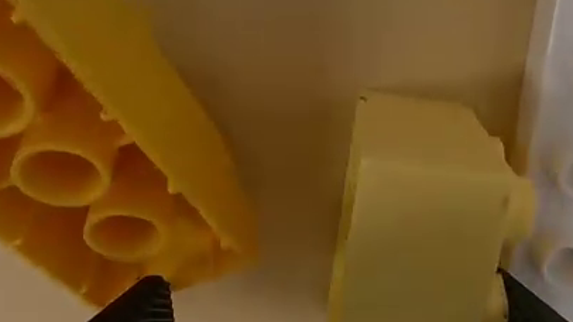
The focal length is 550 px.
Query: What would it take, sideways and vertically, for the arm to point at the yellow block located at (13, 74)? Give it in cm. Round it.
Result: 4 cm left and 5 cm up, roughly.
